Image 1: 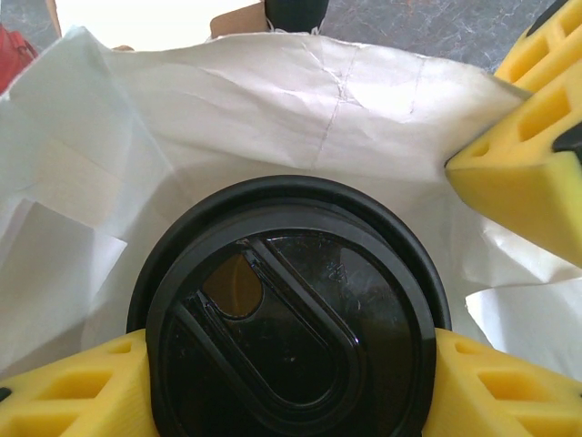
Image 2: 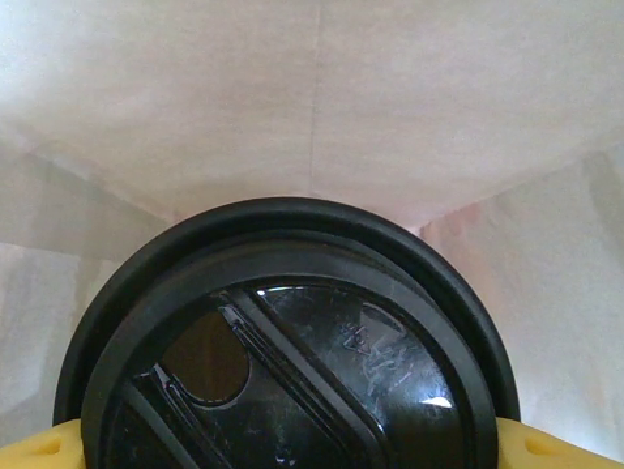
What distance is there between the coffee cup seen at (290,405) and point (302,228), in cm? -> 3.2 cm
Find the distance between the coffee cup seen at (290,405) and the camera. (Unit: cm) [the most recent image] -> 8.3 cm
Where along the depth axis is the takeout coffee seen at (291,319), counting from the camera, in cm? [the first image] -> 8.4 cm
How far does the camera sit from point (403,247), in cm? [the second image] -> 9.4 cm
